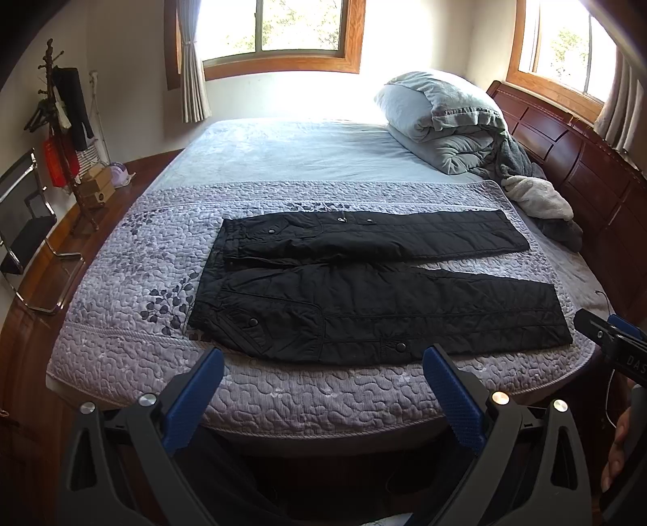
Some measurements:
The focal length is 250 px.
- further back: the spot at (407, 213) or the black pants @ (364, 312): The spot at (407, 213)
- the spot at (255, 443) depth from viewpoint: 13 inches
- farther one between the spot at (302, 441) and the spot at (259, 290): The spot at (259, 290)
- the spot at (440, 438) range from camera: 16 inches
- the spot at (286, 357) distance to camera: 16 inches
- est. distance the spot at (407, 213) to the black pants @ (364, 312): 16 inches
- the spot at (422, 406) camera depth: 14 inches
